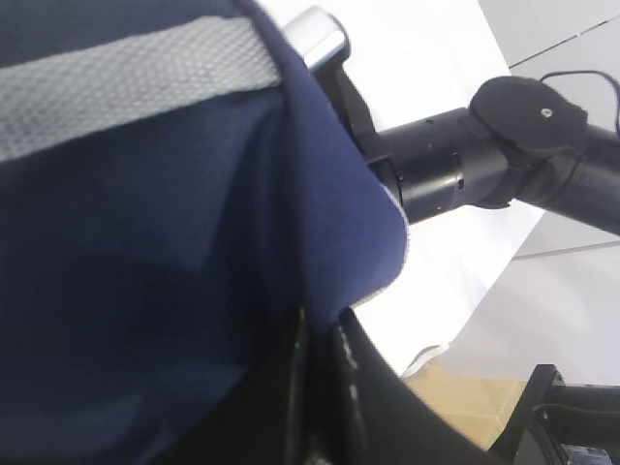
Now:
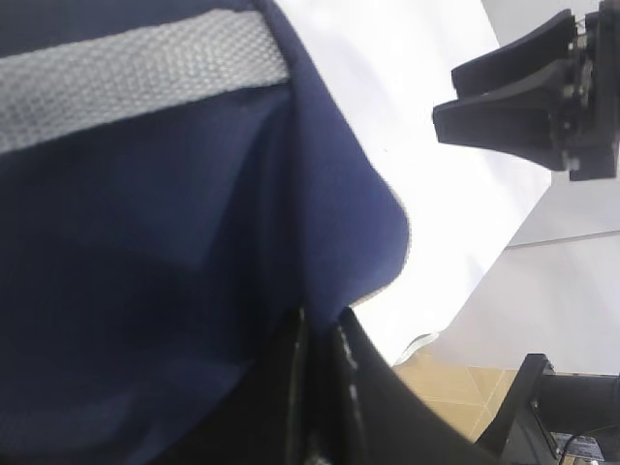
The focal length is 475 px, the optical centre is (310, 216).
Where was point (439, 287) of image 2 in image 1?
[446, 297]
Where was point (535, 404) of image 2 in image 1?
[545, 415]
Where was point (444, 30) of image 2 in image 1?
[447, 42]
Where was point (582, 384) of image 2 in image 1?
[593, 394]
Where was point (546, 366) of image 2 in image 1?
[556, 377]
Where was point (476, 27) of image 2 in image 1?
[479, 38]
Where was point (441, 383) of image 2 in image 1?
[451, 395]
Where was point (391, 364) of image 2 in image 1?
[398, 371]
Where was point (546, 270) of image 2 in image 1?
[556, 280]
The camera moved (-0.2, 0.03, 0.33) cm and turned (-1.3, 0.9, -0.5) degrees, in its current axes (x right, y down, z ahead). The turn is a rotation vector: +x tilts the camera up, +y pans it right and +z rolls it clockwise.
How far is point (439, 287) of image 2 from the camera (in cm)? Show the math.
In image 1: (446, 297)
Lens distortion: small
Corrected for the turn = (446, 297) rotated by (1.3, -0.9, 0.5) degrees = (437, 287)
Parallax in x = 437 - 439 = -2 px, too small to triangulate
Estimated depth ≈ 51.2 cm
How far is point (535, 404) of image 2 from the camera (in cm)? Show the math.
In image 1: (545, 415)
Lens distortion: small
Corrected for the turn = (545, 415) rotated by (1.3, -0.9, 0.5) degrees = (532, 403)
Parallax in x = 532 - 535 = -3 px, too small to triangulate
Estimated depth ≈ 58.5 cm
